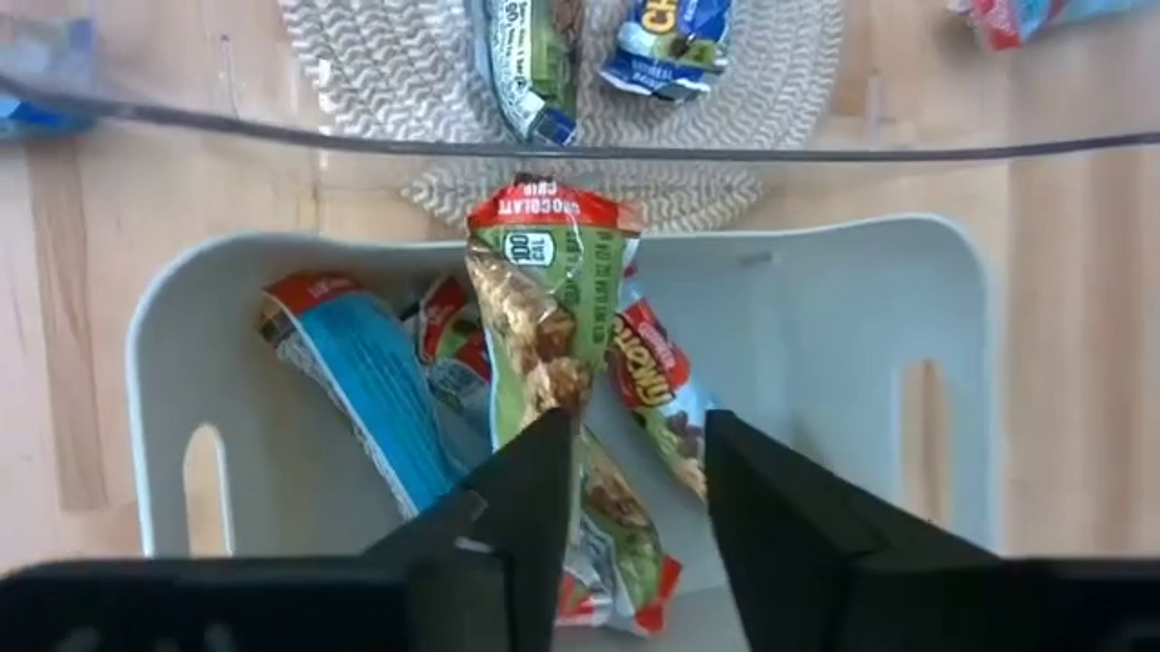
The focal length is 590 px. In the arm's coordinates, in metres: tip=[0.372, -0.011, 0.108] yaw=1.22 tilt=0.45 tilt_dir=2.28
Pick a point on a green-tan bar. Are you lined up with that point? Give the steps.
Green-tan bar: pixel (542, 310)
Where the gripper would land: (551, 396)
Gap right in the picture ≈ -0.015 m
Gap up in the picture ≈ 0.024 m
Picture right, in the arm's axes = (cos(yaw), sin(yaw)) = (cos(1.22), sin(1.22)) = (0.344, 0.939)
Picture up, in the arm's axes = (-sin(yaw), cos(yaw)) = (-0.939, 0.344)
Move = gap right × picture right + gap up × picture up = -0.015 × (0.344, 0.939) + 0.024 × (-0.939, 0.344) = (-0.028, -0.006) m
New position = tip + move = (0.372, -0.011) + (-0.028, -0.006) = (0.344, -0.017) m
Length of the move = √((-0.028)² + (-0.006)²) = 0.029 m
Lined up (within 0.02 m)? 0.029 ≥ 0.02, so no
